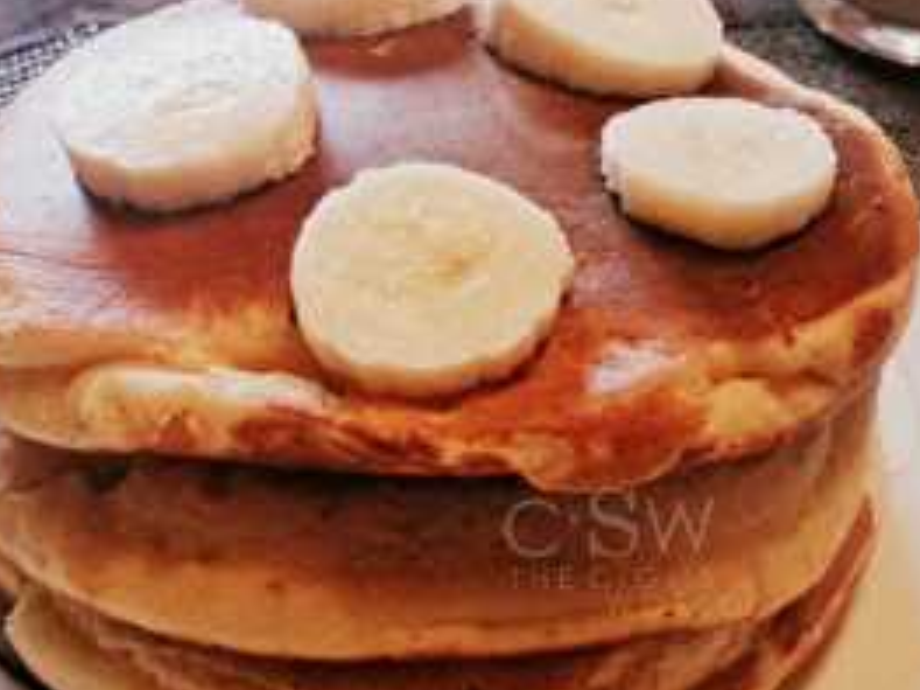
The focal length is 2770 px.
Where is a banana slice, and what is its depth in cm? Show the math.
Position in the image: (428, 278)
Edge pixels: (292, 288), (571, 267)
Size in the image = sqrt((571 - 292)**2 + (288 - 267)**2) = 280 px
Real size ~ 3.3 cm
Distance from the camera = focal length * real size / size in the image = 2770 * 3.3 / 280 = 32.6 cm
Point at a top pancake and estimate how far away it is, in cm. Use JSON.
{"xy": [557, 418], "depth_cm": 31.7}
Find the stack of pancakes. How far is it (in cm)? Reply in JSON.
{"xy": [418, 513], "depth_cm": 33.0}
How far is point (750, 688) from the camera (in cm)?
34.6
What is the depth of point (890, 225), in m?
0.353
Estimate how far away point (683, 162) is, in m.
0.348
